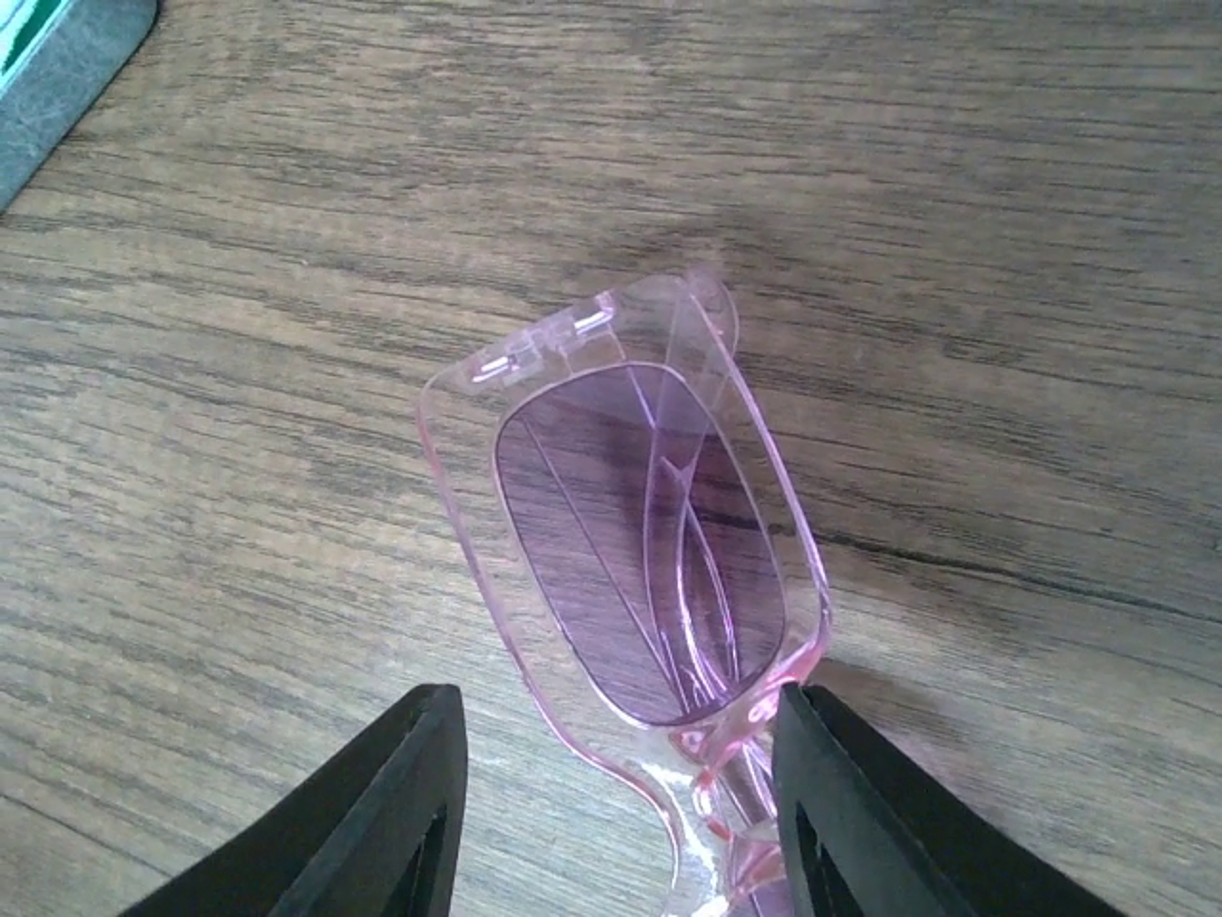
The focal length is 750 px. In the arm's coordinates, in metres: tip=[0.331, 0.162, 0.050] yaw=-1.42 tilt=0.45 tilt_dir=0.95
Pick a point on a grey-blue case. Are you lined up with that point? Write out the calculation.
Grey-blue case: at (73, 46)
Going straight down, the gripper lands at: (685, 635)
Offset right in the picture ≈ -0.119 m
Offset up in the picture ≈ 0.107 m
Picture right, in the arm's axes = (cos(yaw), sin(yaw)) = (cos(-1.42), sin(-1.42)) = (0.150, -0.989)
Picture up, in the arm's axes = (-sin(yaw), cos(yaw)) = (0.989, 0.150)
Move = offset right × picture right + offset up × picture up = -0.119 × (0.150, -0.989) + 0.107 × (0.989, 0.150) = (0.088, 0.134) m
Target = tip + move = (0.331, 0.162) + (0.088, 0.134) = (0.419, 0.296) m
Distance to move = √(0.088² + 0.134²) = 0.160 m
Lined up (within 0.02 m)? 0.160 ≥ 0.02, so no
